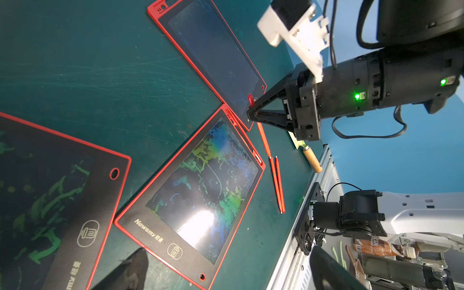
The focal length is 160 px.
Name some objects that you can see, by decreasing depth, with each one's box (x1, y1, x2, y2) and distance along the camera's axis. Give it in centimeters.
1. red LCD writing tablet: [147, 0, 267, 131]; 25.6 cm
2. red LCD writing tablet: [115, 104, 265, 289]; 20.3 cm

